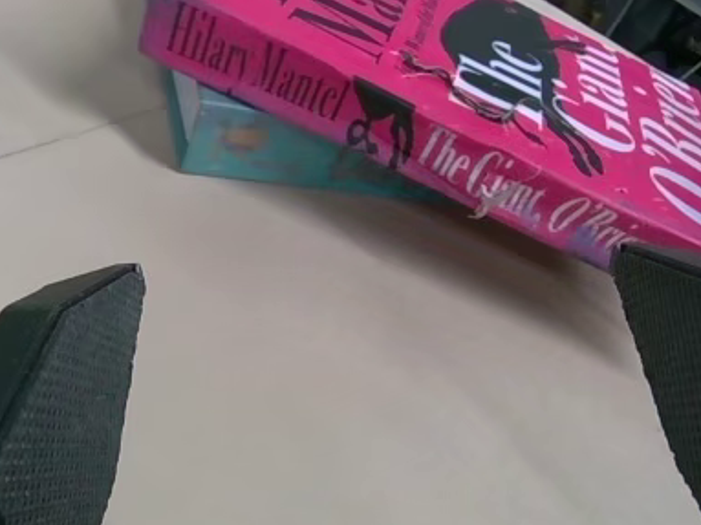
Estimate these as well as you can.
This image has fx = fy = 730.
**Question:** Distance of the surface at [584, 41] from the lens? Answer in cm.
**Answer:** Roughly 35.1cm.

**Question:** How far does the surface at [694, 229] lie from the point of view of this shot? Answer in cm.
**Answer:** I'd say 25.1cm.

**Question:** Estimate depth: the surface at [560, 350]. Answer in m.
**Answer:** About 0.276m.

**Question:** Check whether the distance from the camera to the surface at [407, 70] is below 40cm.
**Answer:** Yes

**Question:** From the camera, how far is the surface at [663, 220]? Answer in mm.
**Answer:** Approximately 248mm.

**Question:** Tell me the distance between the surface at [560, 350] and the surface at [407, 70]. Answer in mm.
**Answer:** Best guess: 119mm.

